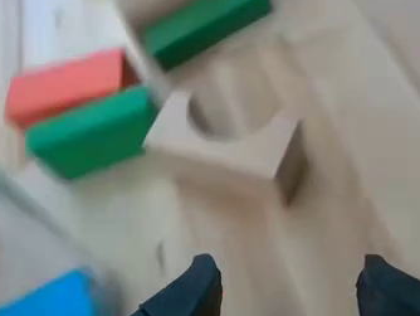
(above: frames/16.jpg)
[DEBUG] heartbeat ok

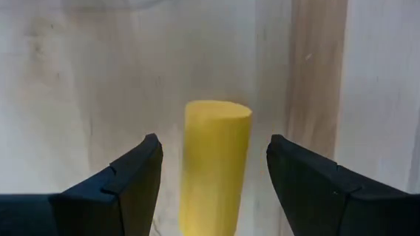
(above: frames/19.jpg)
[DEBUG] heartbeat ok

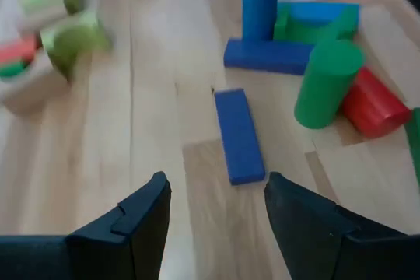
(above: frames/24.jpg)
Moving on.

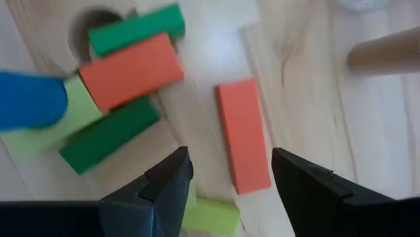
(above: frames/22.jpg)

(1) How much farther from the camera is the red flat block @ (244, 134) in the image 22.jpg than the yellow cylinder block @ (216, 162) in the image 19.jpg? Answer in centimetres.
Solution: 6.7 centimetres
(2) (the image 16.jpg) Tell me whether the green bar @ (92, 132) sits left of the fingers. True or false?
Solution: True
